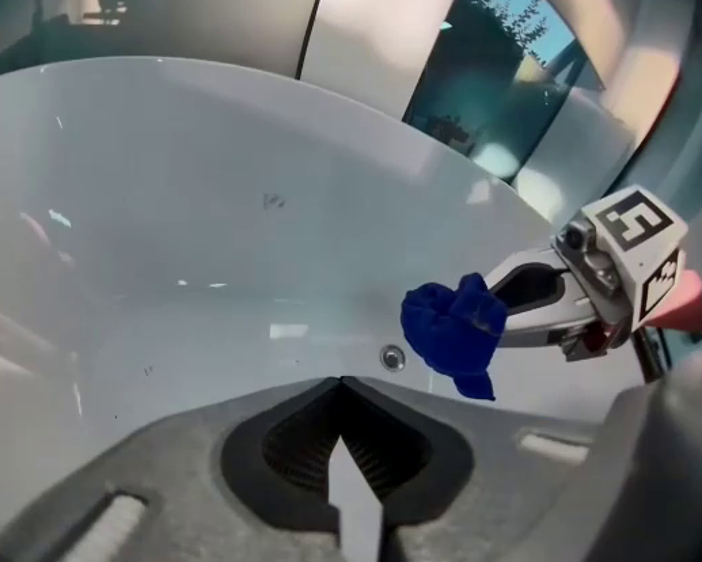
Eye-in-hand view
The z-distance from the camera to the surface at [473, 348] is 142mm.
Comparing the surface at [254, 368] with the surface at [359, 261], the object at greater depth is the surface at [359, 261].
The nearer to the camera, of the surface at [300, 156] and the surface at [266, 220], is the surface at [300, 156].
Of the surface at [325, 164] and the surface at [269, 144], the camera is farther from the surface at [325, 164].
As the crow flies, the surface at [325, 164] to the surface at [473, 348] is 347mm.
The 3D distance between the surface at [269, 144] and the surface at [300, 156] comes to 56mm.
